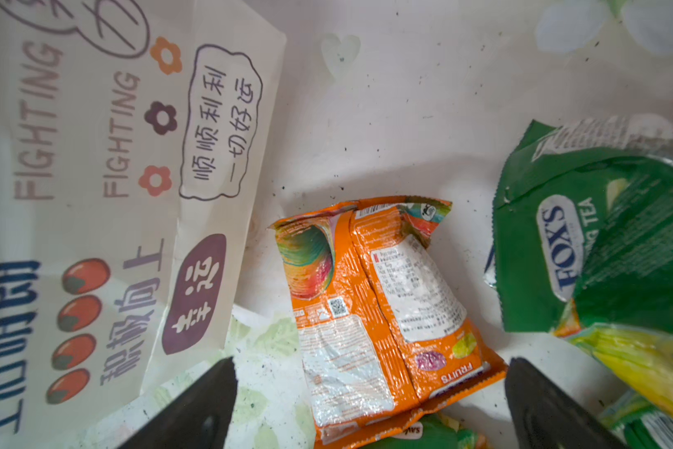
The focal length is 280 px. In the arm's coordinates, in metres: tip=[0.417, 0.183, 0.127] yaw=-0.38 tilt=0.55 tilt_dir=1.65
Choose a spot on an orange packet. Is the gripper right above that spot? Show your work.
Orange packet: at (396, 355)
Where the gripper would land: (400, 310)
Offset right in the picture ≈ -0.003 m
Offset up in the picture ≈ -0.028 m
Picture right, in the arm's axes = (cos(yaw), sin(yaw)) = (cos(-0.38), sin(-0.38)) = (0.929, -0.371)
Picture up, in the arm's axes = (-sin(yaw), cos(yaw)) = (0.371, 0.929)
Move = offset right × picture right + offset up × picture up = -0.003 × (0.929, -0.371) + (-0.028) × (0.371, 0.929) = (-0.013, -0.025) m
Target = tip + move = (0.417, 0.183) + (-0.013, -0.025) = (0.404, 0.158) m
Distance to move = √((-0.013)² + (-0.025)²) = 0.028 m
Lined up (within 0.02 m)? 0.028 ≥ 0.02, so no
